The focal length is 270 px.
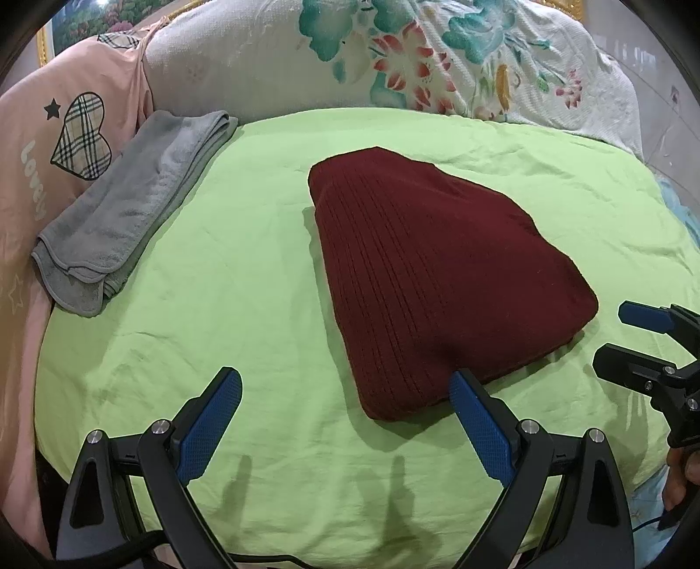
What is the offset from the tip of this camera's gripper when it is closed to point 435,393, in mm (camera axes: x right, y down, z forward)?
(53, 24, 15)

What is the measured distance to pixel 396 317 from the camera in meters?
0.164

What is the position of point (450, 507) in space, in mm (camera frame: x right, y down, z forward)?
(75, 150, 135)

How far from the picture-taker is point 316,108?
0.502m

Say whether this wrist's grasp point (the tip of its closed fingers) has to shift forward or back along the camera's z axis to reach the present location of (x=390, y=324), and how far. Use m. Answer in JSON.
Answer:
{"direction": "forward", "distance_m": 0.034}

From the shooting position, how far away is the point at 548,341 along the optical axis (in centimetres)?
17.0

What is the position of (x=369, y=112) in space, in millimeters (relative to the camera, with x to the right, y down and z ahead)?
(52, -385, 479)

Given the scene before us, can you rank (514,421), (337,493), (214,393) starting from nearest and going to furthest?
(514,421)
(214,393)
(337,493)

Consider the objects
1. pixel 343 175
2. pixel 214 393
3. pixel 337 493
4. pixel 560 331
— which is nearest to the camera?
pixel 214 393

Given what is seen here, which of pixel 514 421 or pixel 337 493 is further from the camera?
pixel 337 493

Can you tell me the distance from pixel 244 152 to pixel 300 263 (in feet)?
1.045

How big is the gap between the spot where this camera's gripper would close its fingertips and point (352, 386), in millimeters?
78

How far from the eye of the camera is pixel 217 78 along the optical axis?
16.41 inches

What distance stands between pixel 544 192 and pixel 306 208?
0.390 metres

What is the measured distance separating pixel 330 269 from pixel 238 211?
0.702ft

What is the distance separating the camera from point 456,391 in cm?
10.6

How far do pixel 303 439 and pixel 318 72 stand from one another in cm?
63.3

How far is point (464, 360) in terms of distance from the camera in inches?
6.04

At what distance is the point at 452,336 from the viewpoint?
0.510ft

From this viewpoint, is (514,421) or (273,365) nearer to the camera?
(514,421)

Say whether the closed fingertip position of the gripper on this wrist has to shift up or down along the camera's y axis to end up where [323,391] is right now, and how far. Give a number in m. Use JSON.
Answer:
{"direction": "down", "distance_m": 0.041}

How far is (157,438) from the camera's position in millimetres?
60

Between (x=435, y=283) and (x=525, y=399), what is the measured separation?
0.427 feet

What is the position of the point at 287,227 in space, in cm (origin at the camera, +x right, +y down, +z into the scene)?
(-7.1, -8.2, 32.2)

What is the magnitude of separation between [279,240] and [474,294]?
0.740 feet

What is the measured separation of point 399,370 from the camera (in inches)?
5.86

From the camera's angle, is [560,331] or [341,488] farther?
[560,331]
